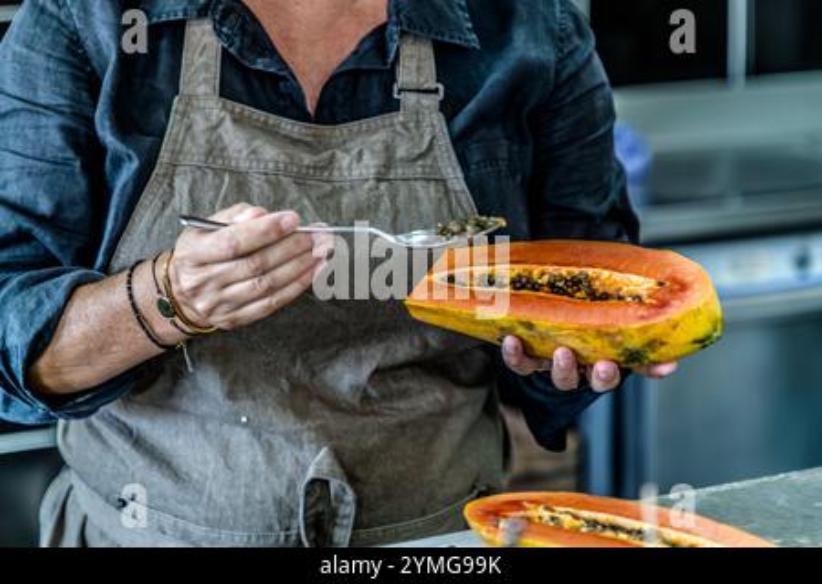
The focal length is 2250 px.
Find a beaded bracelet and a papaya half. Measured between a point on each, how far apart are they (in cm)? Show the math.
Beaded bracelet: at (145, 323), depth ≈ 146.5 cm
Papaya half: at (574, 300), depth ≈ 143.0 cm
Gap across the image ≈ 27.7 cm
Depth gap = 146.5 − 143.0 = 3.5 cm
Total distance = √(gap across the image² + depth gap²) = √(27.7² + 3.5²) = 27.9 cm
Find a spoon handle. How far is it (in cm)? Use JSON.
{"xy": [300, 229], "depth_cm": 139.2}
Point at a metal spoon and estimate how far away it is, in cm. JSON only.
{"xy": [399, 238], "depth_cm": 148.6}
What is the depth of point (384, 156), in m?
1.575
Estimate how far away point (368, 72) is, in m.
1.586
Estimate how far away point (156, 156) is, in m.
1.535
